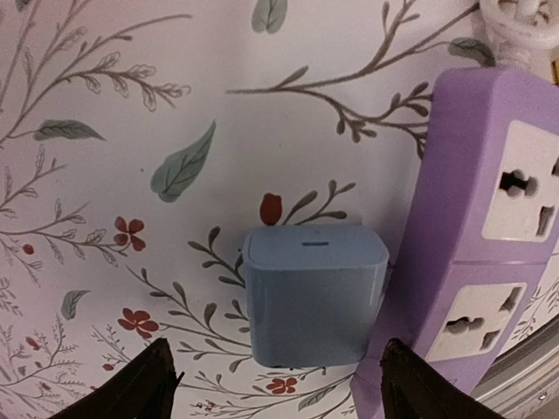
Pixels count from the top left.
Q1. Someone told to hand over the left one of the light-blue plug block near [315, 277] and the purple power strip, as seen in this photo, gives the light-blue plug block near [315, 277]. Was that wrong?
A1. No.

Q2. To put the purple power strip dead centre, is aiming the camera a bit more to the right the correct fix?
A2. Yes.

